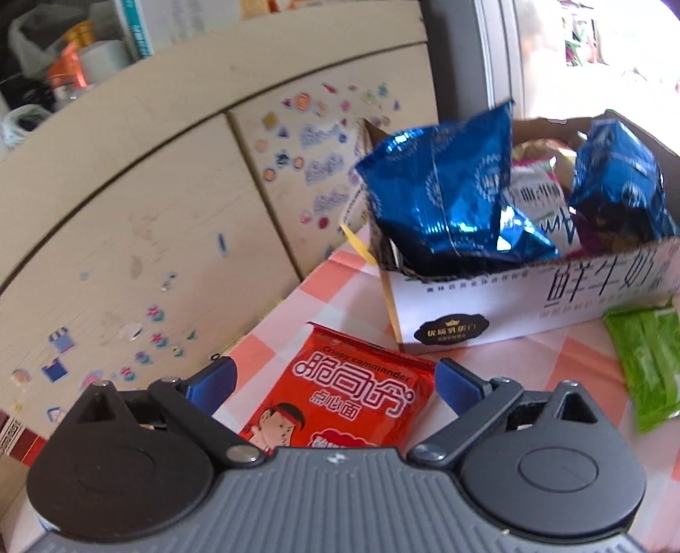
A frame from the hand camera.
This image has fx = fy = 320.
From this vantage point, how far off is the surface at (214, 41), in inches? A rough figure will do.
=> 6 in
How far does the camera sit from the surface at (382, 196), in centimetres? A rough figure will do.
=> 14 cm
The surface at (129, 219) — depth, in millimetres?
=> 159 mm
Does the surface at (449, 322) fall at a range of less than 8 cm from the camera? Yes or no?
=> no
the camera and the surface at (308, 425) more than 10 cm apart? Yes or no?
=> yes
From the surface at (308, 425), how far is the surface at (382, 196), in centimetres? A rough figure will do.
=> 12 cm
